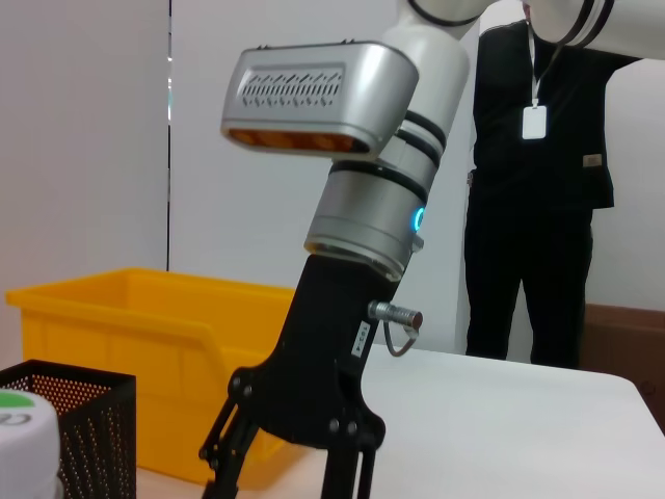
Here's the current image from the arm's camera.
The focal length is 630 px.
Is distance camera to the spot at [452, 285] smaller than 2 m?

Yes

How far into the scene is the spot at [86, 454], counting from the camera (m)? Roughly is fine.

0.31 m

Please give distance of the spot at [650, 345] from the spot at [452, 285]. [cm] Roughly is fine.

197 cm

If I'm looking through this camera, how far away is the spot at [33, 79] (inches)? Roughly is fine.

24 in

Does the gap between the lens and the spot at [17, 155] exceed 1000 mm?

No

